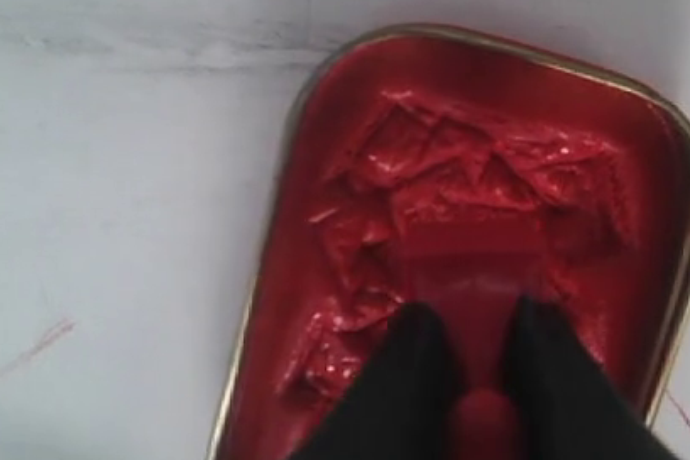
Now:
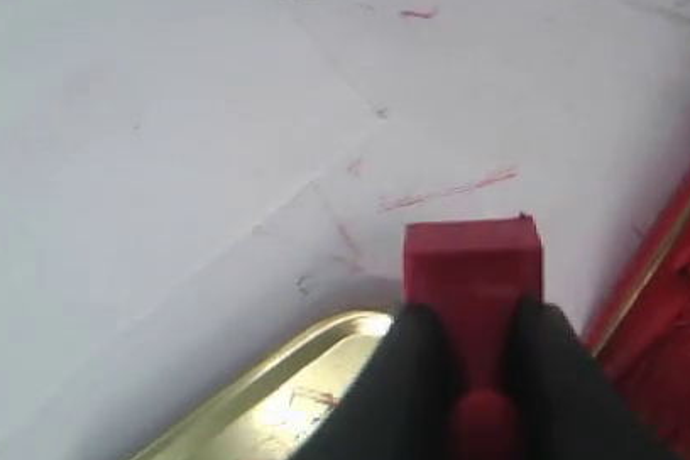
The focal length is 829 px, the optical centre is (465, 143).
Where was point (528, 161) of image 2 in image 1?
[78, 301]
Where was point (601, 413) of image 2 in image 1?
on the gripper
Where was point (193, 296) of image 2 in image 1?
out of view
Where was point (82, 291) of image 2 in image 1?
out of view
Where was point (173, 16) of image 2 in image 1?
out of view
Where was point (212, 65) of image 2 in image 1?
out of view
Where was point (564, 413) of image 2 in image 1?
on the gripper
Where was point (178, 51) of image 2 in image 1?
out of view
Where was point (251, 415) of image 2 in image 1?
out of view
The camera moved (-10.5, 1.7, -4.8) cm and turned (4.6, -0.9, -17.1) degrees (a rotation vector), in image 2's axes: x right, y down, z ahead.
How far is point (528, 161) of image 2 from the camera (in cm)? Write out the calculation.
Match in image 1: (78, 301)
Lens distortion: small
With the camera's turn undone = (78, 301) rotated by (-4.6, 0.9, 17.1) degrees = (49, 248)
Disparity in x = 49 - 528 = -479 px
Pixels from centre = 49 - 465 = -416 px
Depth = (focal length * move right - pixels from centre * move ahead) / disparity = (829 * (-10.5) - (-416) * (-4.8)) / (-479) = (-8704.5 - 1996.8) / (-479) = -10701.3 / (-479) = 22.3 cm
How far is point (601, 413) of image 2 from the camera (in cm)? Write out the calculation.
Match in image 1: it moves with the camera, so can't triangulate
Estimated depth: about 8.6 cm
